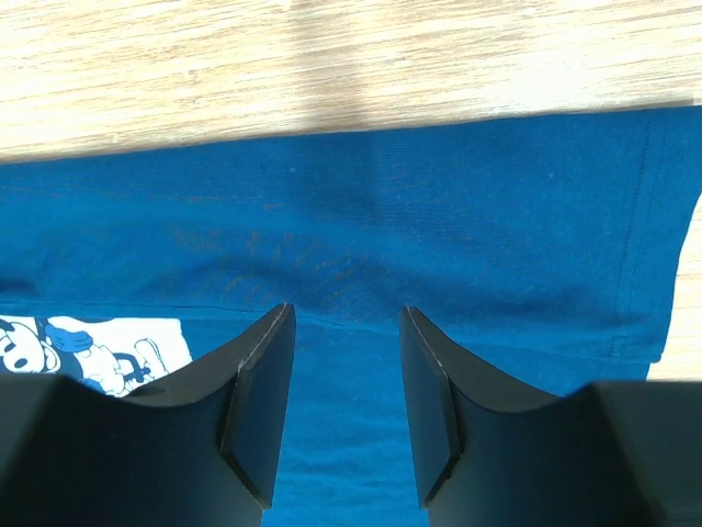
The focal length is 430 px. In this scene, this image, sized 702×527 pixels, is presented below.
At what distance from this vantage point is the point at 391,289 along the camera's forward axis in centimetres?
23.4

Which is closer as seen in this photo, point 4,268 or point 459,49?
point 459,49

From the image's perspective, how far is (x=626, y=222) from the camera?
204mm

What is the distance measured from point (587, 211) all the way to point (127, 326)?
267 mm

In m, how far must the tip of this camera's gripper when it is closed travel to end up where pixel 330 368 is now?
0.120

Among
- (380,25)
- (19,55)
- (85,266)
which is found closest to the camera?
(380,25)

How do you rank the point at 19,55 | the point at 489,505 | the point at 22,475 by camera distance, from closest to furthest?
1. the point at 22,475
2. the point at 489,505
3. the point at 19,55

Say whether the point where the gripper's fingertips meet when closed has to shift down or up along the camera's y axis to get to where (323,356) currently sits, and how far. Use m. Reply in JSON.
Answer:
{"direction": "down", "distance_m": 0.038}

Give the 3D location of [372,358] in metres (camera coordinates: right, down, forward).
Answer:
(0.012, 0.056, 0.253)

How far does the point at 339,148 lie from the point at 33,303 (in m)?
0.213

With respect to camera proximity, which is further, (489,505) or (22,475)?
(489,505)

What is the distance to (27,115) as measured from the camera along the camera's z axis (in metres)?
0.218

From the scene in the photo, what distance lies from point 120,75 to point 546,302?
242 mm

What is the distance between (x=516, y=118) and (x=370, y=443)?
0.698 ft

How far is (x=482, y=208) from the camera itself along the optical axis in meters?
0.210

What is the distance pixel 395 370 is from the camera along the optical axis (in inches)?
10.06

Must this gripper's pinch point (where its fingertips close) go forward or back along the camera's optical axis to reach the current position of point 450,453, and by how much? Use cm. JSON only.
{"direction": "back", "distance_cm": 7.8}

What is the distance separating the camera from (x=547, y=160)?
0.647 feet

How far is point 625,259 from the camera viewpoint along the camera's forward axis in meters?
0.211

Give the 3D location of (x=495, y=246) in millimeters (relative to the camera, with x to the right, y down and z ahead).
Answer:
(72, -8, 217)

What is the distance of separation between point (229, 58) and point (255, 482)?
180 mm

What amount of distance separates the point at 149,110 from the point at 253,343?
0.161 meters

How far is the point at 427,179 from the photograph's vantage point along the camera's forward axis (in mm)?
208

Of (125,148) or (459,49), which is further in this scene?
(125,148)

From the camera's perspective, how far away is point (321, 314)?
245 mm

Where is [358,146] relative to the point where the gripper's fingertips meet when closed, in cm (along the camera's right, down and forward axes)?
(0.5, -7.4, 5.6)

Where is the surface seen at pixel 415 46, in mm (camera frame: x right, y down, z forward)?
(27, -94, 186)
